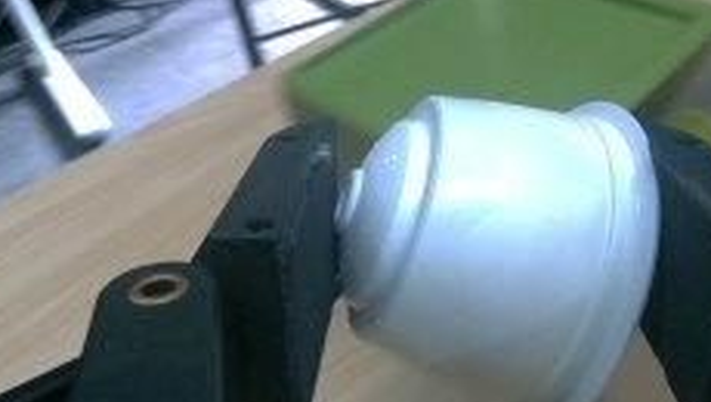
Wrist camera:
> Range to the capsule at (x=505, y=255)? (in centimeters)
7.8 centimeters
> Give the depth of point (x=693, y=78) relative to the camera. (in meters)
0.275 meters
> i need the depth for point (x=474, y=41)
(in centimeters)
27.9 centimeters
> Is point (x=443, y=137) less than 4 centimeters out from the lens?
no
